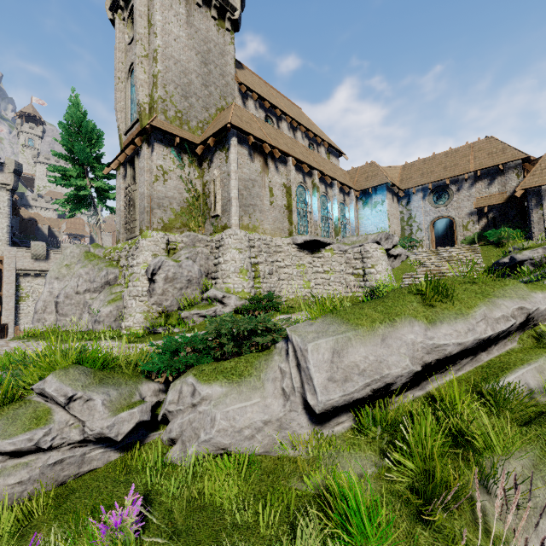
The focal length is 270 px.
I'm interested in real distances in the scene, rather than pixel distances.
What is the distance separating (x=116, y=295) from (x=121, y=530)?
496 inches

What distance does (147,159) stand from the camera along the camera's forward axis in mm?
15375

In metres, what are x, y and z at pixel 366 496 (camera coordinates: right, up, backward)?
(1.45, -3.46, -4.24)

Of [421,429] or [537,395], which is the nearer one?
[421,429]

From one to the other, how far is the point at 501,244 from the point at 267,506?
71.6ft

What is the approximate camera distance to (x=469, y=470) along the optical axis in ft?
13.6

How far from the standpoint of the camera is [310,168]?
20.5 metres

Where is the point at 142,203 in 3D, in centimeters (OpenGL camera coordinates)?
(-743, 395, -1549)

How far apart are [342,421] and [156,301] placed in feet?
33.6

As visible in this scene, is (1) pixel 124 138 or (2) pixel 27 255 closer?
(1) pixel 124 138

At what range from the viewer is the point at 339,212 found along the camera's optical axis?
75.5 feet

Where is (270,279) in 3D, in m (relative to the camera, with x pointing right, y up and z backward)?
(-0.12, -0.36, -15.55)

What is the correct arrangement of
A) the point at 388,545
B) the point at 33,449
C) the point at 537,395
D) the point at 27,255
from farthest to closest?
the point at 27,255 → the point at 537,395 → the point at 33,449 → the point at 388,545

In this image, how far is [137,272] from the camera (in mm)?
13297

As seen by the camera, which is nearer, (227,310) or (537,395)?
(537,395)

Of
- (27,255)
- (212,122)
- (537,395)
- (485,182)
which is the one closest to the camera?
(537,395)

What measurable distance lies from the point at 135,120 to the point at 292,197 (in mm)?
10683

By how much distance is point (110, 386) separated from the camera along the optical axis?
17.8 feet

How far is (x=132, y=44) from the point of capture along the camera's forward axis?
17672mm

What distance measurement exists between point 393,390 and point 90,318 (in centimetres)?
1477

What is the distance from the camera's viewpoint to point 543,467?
396 centimetres

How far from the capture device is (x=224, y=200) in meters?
15.5

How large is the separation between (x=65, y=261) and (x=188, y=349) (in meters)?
18.1
